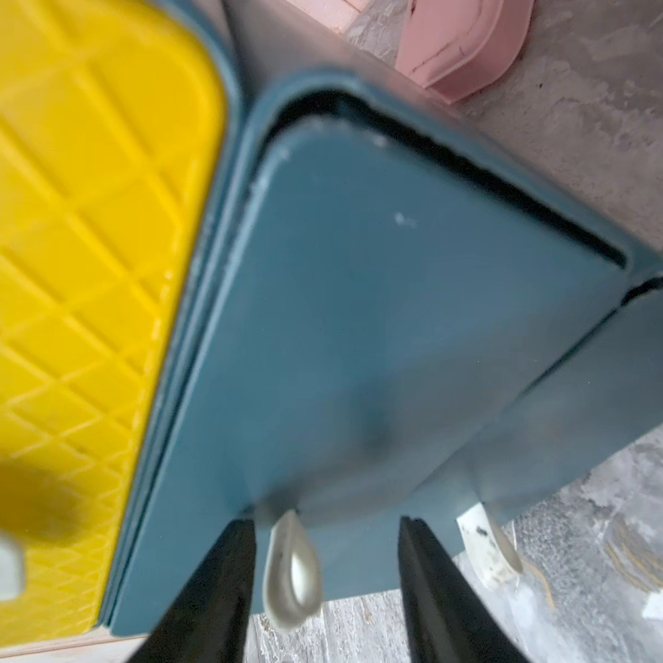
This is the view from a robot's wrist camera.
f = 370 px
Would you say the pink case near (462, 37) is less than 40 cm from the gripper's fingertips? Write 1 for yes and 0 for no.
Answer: 1
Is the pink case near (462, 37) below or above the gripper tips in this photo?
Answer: above
